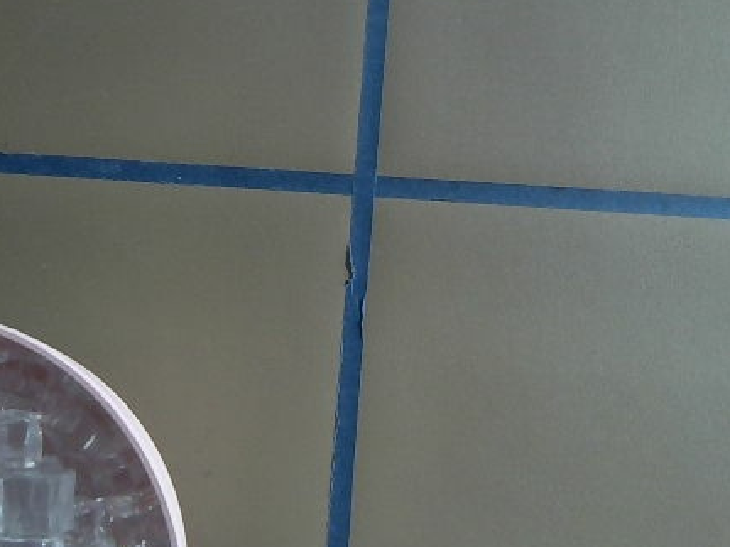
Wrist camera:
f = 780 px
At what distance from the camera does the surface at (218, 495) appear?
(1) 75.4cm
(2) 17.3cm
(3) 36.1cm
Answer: 3
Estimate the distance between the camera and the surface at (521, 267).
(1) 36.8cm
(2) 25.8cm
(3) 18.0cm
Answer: 1
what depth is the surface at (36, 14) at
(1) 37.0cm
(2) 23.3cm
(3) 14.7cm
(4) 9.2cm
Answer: 1
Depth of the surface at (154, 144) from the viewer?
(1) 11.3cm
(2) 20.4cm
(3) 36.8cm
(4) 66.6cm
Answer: 3
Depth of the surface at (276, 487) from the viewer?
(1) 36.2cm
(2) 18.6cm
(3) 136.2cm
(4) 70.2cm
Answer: 1
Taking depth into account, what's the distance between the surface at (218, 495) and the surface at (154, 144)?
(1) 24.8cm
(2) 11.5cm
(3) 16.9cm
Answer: 3
